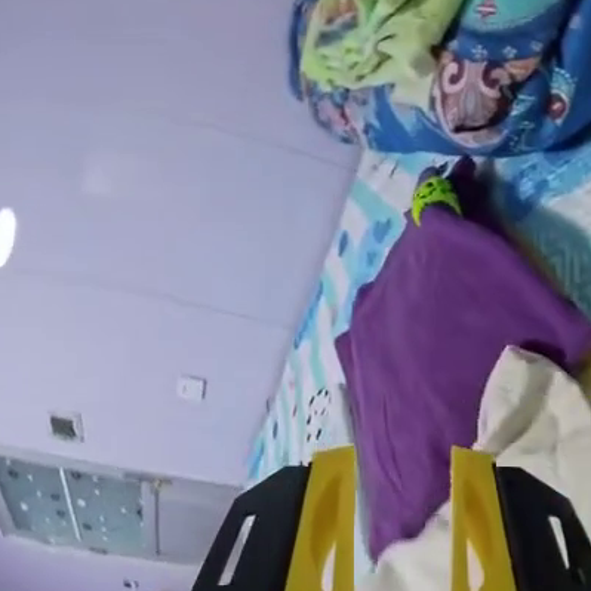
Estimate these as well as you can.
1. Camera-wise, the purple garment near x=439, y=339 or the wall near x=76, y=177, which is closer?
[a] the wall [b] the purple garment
b
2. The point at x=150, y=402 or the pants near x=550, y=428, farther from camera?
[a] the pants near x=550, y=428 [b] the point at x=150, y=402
b
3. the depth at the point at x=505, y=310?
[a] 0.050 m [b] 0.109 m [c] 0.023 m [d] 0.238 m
d
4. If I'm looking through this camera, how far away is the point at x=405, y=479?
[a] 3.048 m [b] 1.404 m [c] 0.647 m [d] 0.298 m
d
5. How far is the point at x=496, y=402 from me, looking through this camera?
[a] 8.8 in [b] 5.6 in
a
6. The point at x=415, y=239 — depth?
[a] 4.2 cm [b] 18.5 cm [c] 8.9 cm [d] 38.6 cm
d
